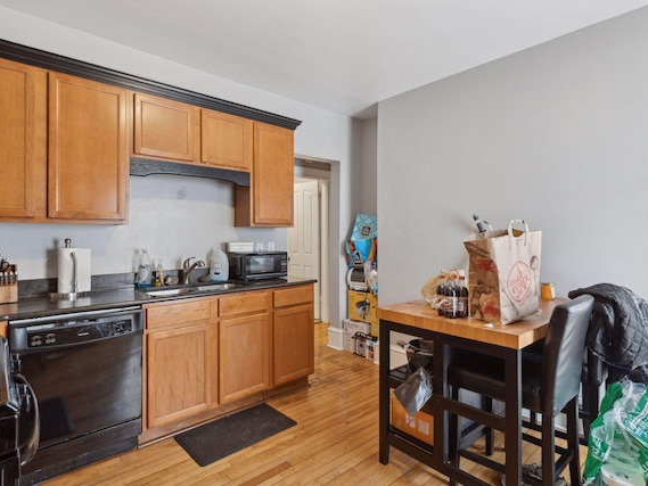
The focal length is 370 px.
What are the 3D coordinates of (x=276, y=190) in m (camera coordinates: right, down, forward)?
(-0.44, -0.48, 3.40)

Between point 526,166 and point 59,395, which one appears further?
point 526,166

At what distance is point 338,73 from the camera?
3.20 metres

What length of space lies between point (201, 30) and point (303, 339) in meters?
2.51

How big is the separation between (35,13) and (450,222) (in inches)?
132

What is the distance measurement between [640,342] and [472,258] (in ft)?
2.97

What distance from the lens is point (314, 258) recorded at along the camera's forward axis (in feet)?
17.4

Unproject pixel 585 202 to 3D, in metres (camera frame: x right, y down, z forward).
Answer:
(1.76, -0.28, 2.49)

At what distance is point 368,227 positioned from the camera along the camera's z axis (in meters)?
4.24

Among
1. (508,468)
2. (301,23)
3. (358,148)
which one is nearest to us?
(508,468)

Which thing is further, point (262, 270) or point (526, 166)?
point (262, 270)

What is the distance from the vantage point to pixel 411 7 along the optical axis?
7.49ft

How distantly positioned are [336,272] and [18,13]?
3.44 meters

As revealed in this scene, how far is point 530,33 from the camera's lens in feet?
8.42

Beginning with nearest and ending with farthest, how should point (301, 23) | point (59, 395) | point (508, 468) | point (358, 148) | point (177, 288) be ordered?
point (508, 468)
point (59, 395)
point (301, 23)
point (177, 288)
point (358, 148)

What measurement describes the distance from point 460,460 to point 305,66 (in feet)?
10.1

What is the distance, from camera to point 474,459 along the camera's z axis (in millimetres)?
1915

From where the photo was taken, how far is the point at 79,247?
2.62 m

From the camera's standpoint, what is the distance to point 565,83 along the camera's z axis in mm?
2575

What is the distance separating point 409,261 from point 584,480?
6.70 feet

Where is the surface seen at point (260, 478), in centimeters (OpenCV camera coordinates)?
(-36, 132, 207)

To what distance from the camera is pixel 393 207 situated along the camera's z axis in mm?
3724

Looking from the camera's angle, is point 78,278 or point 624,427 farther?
point 78,278
